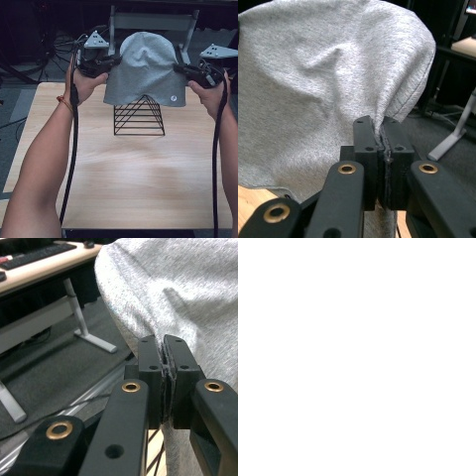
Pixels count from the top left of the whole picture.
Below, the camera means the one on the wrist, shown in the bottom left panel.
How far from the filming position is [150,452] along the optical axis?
373mm

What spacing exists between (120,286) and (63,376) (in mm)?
1531

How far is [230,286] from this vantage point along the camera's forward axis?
0.176 m

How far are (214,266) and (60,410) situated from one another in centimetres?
133.0

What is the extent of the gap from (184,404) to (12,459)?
4.382 feet

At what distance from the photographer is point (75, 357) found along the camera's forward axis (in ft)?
5.751

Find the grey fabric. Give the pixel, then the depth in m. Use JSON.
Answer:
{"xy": [212, 302], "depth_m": 0.172}

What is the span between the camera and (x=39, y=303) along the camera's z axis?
1.860m

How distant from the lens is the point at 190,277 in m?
0.171

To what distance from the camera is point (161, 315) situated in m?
0.153

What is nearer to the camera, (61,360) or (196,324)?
(196,324)

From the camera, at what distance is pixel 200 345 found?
0.573 ft

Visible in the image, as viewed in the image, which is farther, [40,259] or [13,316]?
[13,316]

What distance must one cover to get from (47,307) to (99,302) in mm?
896

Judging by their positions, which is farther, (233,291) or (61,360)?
(61,360)

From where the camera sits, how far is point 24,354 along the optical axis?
6.301ft

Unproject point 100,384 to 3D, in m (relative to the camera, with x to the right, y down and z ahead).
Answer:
(-0.118, 0.183, 1.472)

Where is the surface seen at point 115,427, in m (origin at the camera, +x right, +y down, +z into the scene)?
(-0.001, 0.019, 0.058)
